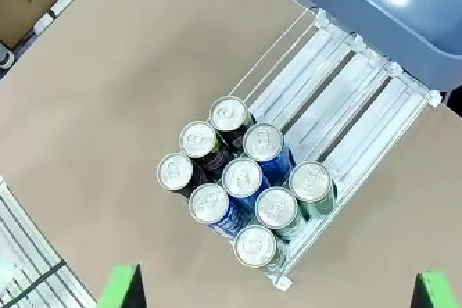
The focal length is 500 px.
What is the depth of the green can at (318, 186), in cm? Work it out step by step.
Physical span: about 4.9 cm
Opposite edges: (297, 200), (331, 179)
Span in the image = sqrt((331 - 297)^2 + (200 - 179)^2) = 40 px
Distance from the camera = focal length * physical span / span in the image = 500 * 4.9 / 40 = 61.2 cm
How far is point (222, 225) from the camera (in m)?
0.619
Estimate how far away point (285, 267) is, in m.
0.693
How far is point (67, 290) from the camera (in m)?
0.890
